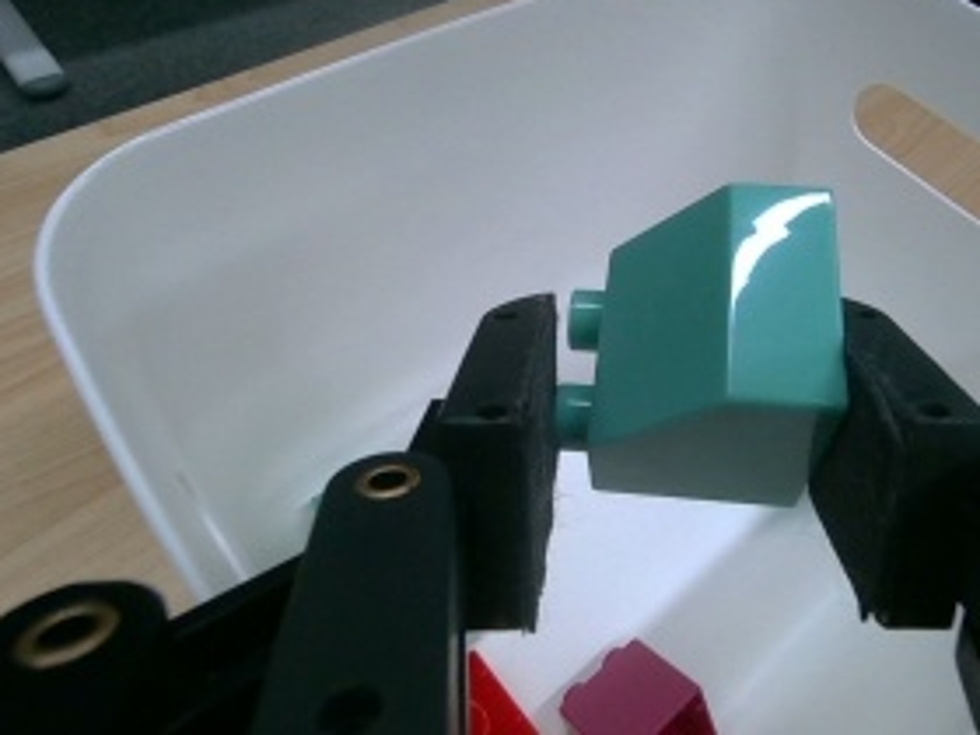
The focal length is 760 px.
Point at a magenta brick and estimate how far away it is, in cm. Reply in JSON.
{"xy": [642, 691], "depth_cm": 21.4}
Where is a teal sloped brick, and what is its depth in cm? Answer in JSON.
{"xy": [715, 344], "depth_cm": 8.9}
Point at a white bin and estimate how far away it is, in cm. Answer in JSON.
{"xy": [439, 120], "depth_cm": 20.8}
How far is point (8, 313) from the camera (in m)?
0.29
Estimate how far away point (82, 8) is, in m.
1.43
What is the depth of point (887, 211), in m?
0.29
